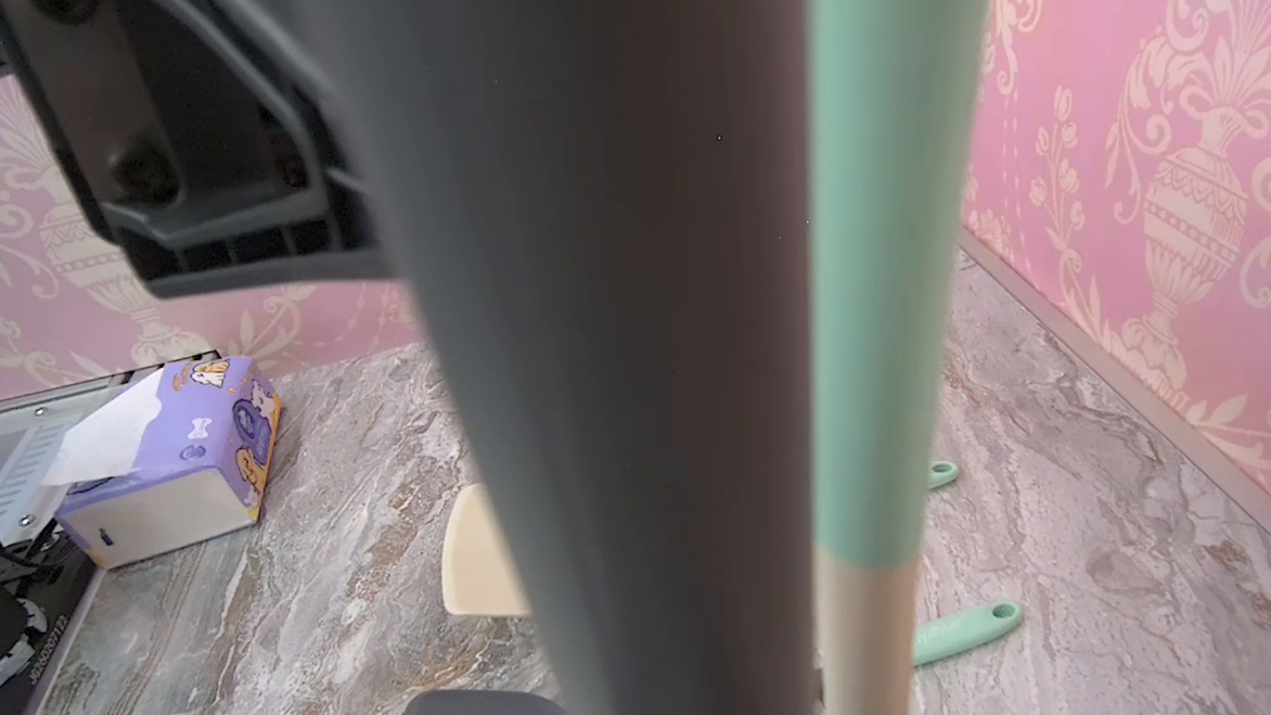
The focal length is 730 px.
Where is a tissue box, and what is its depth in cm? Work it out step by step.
Location: (185, 495)
Endpoints: (142, 380), (195, 541)
Size in pixels = sqrt((195 - 142)**2 + (541 - 380)**2) = 169 px
True size ~ 12.1 cm
Distance = focal length * true size / size in pixels = 730 * 12.1 / 169 = 52.3 cm
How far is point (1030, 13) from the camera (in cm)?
57.9
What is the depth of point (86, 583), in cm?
48.5
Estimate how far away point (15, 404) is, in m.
0.656
